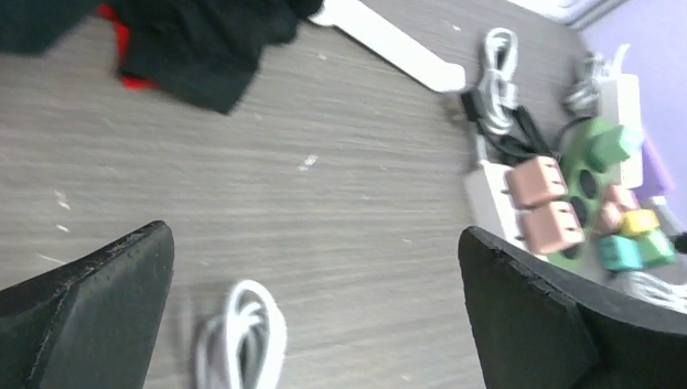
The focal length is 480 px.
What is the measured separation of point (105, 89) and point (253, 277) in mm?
165

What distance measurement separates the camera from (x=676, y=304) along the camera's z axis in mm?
593

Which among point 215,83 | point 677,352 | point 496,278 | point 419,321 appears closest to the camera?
point 677,352

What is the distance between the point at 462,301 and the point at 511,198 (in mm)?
120

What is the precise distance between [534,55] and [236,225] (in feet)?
1.937

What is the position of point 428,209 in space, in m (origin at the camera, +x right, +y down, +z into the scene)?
(0.080, 0.014, 0.461)

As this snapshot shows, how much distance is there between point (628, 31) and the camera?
0.849 metres

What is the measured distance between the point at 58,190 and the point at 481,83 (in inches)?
19.09

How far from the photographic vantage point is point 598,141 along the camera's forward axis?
590mm

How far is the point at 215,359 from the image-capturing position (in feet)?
0.905

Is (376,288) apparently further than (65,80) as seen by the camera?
Yes

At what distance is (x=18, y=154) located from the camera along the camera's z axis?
271mm

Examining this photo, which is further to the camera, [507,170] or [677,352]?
[507,170]

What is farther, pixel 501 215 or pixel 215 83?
pixel 501 215

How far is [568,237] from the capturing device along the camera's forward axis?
443 millimetres

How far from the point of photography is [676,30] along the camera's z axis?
2.601 feet

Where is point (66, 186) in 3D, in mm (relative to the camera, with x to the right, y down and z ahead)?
(-169, -5, 281)

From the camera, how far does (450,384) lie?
395 mm

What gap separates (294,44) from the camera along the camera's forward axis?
1.450 ft

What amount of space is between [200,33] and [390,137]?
0.207 m

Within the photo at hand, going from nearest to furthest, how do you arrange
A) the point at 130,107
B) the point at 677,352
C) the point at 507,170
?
the point at 677,352 → the point at 130,107 → the point at 507,170

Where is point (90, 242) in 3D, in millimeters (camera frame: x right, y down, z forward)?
(-150, 29, 277)

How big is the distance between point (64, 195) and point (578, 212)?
49.3cm
